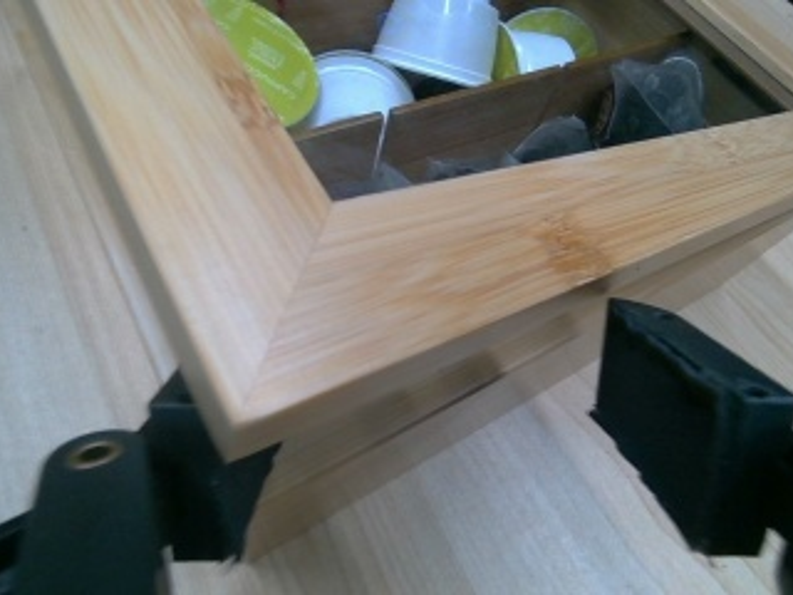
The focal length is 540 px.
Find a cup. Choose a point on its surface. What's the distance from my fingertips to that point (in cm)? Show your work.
Where the fingertips would meet: at (437, 338), depth ~ 11.2 cm
Cup: at (437, 33), depth ~ 18.5 cm
Forward = object depth - fingertip depth = 18.5 - 11.2 = 7.3 cm
Right of the fingertips ~ 0.6 cm
Down from the fingertips ~ -10.0 cm
Straight-line distance = sqrt(forward**2 + right**2 + down**2) = sqrt(7.3**2 + 0.6**2 + (-10.0)**2) = 12.4 cm
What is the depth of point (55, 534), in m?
0.053
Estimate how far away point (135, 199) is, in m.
0.068
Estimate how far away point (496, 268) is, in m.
0.079
